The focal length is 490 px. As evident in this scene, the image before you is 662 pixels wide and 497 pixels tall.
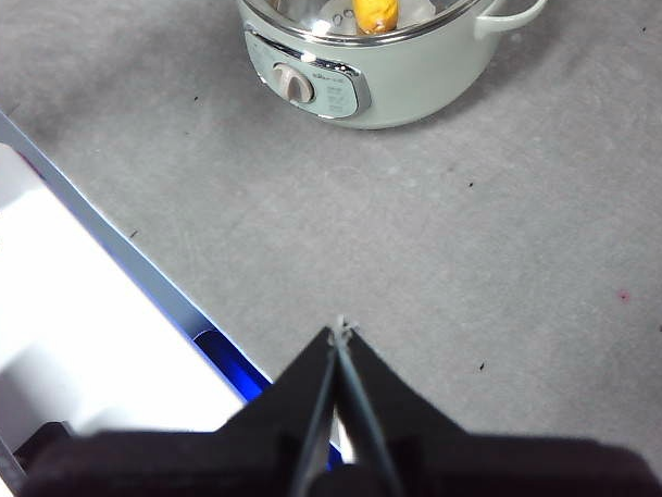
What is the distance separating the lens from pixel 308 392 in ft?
0.303

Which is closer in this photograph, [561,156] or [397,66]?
[397,66]

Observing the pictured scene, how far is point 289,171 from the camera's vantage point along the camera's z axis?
48.3 centimetres

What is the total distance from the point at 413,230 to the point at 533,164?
5.00 inches

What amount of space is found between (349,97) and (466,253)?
171 mm

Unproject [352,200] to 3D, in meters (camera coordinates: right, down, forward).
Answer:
(0.021, -0.046, 0.465)

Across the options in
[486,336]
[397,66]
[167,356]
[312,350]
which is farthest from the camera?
[167,356]

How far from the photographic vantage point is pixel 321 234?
0.459 metres

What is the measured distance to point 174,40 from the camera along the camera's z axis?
54.7 cm

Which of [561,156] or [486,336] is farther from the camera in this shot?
[561,156]

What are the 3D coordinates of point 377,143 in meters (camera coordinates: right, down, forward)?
(0.046, -0.104, 0.480)

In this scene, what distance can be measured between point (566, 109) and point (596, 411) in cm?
27.3

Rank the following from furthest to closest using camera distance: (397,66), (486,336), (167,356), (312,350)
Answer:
(167,356)
(486,336)
(397,66)
(312,350)

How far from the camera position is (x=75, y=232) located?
493mm

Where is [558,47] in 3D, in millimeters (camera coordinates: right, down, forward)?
(226, -200, 483)

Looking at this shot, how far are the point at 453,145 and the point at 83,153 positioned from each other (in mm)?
379

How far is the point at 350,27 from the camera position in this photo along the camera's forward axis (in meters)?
0.482

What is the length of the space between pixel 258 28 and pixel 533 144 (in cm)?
26.8

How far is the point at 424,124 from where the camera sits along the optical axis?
478 mm

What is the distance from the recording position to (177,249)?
0.471 metres

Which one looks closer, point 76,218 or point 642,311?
point 642,311

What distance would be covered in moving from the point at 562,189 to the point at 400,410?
41.3 cm

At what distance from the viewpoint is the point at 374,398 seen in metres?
0.090
